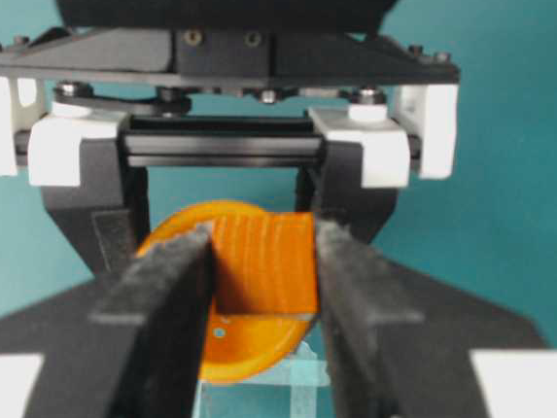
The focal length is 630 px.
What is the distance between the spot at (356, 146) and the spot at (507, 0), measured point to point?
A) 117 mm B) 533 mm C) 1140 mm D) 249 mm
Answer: D
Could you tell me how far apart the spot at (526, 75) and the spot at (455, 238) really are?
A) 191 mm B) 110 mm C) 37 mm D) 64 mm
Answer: B
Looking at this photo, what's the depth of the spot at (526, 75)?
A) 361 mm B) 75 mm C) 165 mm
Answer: A
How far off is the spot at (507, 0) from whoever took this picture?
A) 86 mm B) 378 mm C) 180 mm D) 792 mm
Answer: B
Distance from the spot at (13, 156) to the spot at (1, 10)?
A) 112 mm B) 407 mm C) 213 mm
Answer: C
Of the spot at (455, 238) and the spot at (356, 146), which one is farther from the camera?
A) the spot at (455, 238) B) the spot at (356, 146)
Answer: A
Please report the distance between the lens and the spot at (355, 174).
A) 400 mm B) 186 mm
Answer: B
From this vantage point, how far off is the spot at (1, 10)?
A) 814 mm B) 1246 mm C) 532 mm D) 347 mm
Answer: D
